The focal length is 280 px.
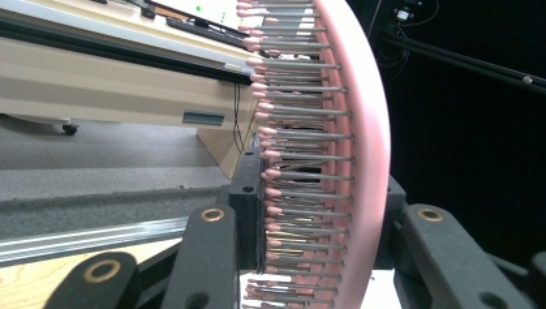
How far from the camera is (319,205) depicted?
0.278 feet

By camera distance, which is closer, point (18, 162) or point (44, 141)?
point (18, 162)

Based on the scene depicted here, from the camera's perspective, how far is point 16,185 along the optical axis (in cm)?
115.4

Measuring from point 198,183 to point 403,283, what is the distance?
5.237 feet

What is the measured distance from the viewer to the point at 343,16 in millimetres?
76

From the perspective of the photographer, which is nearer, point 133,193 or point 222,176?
point 133,193

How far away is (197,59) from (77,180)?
2.583 feet

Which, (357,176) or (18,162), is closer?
(357,176)

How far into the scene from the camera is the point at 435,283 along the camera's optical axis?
55mm

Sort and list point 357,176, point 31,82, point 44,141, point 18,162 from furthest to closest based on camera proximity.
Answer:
point 44,141, point 18,162, point 31,82, point 357,176

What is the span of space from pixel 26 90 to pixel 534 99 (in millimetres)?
1672

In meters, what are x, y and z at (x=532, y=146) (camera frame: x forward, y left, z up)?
(0.846, -0.784, 0.023)

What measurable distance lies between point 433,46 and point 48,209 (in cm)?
163.3

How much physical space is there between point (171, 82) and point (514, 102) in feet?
4.178

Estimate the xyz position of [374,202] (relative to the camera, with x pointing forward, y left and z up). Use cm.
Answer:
(7.1, -2.6, -1.2)

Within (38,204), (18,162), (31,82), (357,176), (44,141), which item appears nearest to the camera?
(357,176)

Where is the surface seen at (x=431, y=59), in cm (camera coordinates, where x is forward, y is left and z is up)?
(110.2, -62.6, 37.4)

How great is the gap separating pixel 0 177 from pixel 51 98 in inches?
17.15

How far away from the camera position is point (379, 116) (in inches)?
2.74

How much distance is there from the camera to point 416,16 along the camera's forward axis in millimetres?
1161

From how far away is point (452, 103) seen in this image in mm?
1038

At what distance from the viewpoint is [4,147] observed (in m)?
1.315

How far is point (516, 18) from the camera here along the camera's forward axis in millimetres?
887
